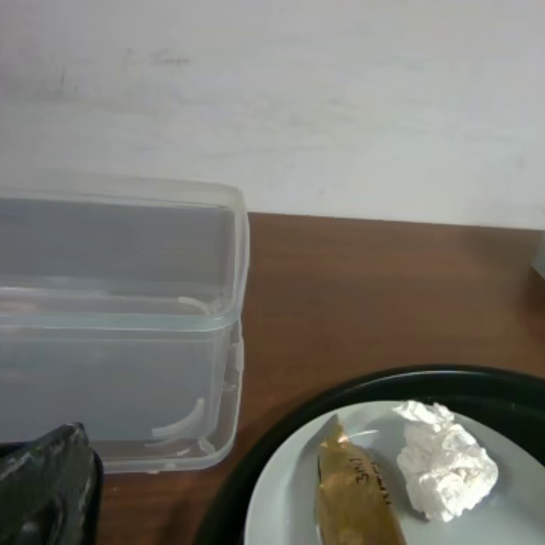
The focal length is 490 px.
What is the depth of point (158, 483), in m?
0.275
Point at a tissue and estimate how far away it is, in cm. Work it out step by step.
Pixel: (445, 457)
Edge pixels: (404, 426), (474, 507)
Apparent size = sqrt((474 - 404)^2 + (507 - 426)^2) = 107 px
Actual size ≈ 6.2 cm
Depth = focal length * actual size / apparent size = 490 * 6.2 / 107 = 28.4 cm
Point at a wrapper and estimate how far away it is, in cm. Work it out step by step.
Pixel: (350, 492)
Edge pixels: (315, 502), (382, 477)
Apparent size = sqrt((382 - 315)^2 + (502 - 477)^2) = 72 px
Actual size ≈ 3.7 cm
Depth = focal length * actual size / apparent size = 490 * 3.7 / 72 = 25.2 cm
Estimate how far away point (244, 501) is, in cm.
25.4
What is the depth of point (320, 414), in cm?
31.4
